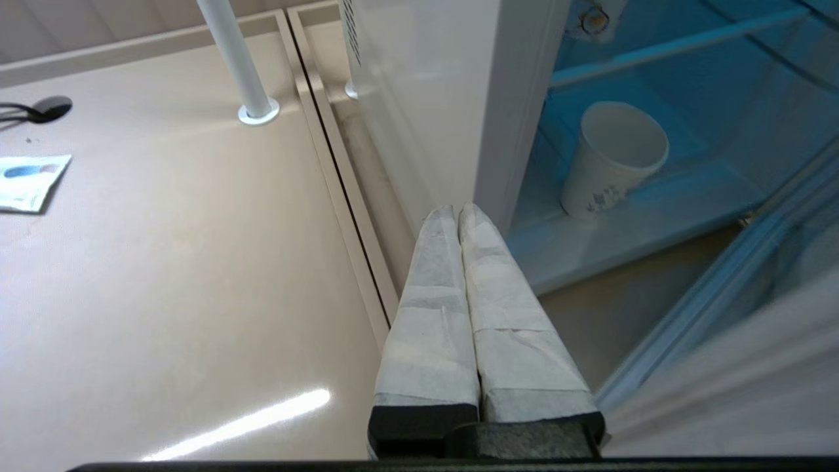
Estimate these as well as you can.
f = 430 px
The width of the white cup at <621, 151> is 6.3 cm.
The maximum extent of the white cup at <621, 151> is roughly 9.2 cm.
